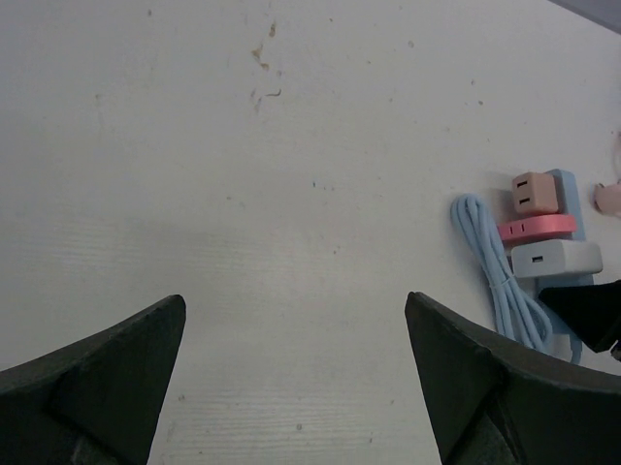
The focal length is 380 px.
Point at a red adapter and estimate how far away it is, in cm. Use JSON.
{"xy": [548, 227], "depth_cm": 35.5}
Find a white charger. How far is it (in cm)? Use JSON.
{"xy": [555, 257], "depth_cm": 34.4}
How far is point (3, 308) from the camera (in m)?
0.239
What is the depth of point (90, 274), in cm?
26.1
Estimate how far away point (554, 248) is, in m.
0.346
